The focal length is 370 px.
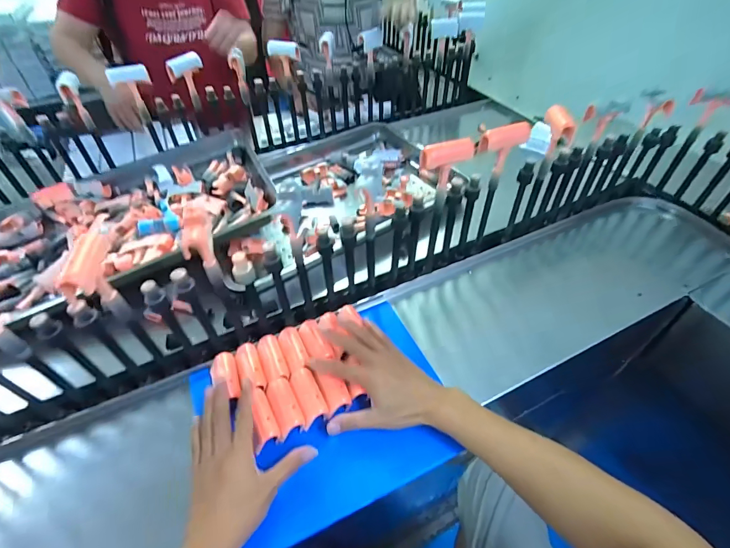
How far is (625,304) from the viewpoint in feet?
2.21

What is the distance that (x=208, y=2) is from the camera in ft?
3.58

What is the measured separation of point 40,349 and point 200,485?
9.80 inches

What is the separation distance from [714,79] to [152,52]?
134.8 centimetres

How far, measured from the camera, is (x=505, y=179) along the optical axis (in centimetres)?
67.1

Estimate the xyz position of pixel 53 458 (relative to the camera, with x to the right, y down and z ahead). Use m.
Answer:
(-0.430, 0.254, 0.515)

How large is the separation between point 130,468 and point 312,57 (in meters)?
1.23

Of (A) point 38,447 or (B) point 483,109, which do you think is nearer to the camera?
(A) point 38,447

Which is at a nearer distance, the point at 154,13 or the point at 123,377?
the point at 123,377

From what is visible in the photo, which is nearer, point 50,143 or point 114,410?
point 114,410

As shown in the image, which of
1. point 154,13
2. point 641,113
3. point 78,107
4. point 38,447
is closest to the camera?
point 38,447

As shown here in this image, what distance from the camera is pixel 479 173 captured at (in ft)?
1.94

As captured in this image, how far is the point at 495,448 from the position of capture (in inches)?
17.34

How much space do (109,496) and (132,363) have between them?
0.571ft

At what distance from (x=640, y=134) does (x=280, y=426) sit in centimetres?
82.8

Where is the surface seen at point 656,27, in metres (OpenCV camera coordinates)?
(0.666, -0.561, 0.853)

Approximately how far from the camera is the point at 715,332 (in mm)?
639

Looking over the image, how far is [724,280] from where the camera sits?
2.498 feet

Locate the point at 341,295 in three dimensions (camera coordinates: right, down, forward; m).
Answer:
(-0.041, 0.039, 0.660)

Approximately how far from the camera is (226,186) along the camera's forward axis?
788 mm

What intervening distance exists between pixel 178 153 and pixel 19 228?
357 mm

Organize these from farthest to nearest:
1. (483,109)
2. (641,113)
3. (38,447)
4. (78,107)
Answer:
(483,109), (78,107), (641,113), (38,447)

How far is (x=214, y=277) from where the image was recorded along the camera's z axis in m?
0.49
